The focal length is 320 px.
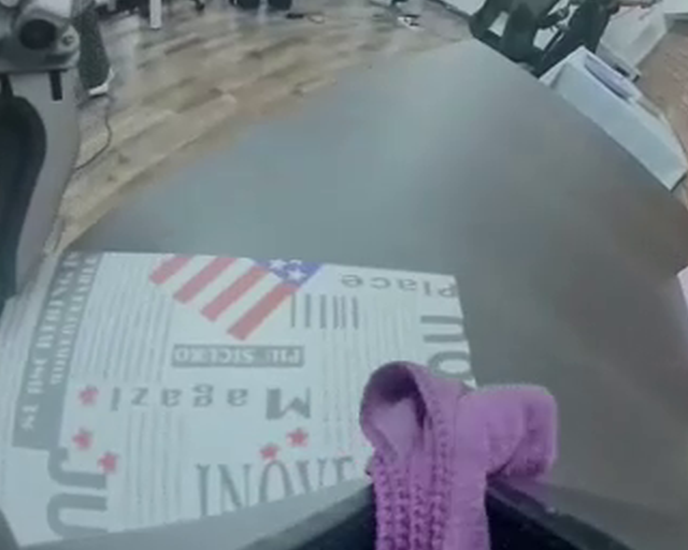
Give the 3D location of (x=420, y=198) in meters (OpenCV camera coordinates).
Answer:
(0.064, -0.068, 0.280)

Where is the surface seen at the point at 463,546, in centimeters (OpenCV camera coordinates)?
(2.7, 7.1, 6.3)

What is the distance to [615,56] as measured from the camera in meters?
2.049

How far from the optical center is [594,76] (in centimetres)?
85.6

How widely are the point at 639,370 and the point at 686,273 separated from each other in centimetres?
25.2

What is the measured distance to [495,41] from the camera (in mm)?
1811

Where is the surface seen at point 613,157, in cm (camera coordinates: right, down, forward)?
(49.0, -24.6, 47.0)

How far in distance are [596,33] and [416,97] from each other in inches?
110.10

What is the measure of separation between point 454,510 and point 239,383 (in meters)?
0.105

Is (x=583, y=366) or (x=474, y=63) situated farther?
(x=474, y=63)

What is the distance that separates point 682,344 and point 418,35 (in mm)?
3261

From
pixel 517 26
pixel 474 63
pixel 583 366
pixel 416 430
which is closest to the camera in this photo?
pixel 416 430

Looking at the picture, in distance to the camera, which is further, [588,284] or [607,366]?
[588,284]

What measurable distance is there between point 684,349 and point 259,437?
0.458 m

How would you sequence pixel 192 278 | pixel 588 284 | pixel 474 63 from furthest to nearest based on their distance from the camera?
1. pixel 474 63
2. pixel 588 284
3. pixel 192 278

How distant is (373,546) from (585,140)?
0.661 metres

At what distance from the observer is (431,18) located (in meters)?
3.034

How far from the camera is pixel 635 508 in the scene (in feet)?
0.478

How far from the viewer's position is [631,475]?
0.161 metres

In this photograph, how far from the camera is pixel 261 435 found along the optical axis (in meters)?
0.131

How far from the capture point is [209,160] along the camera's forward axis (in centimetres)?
26.3

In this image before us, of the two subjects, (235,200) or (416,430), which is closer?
(416,430)

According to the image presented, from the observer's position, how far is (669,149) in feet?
2.452
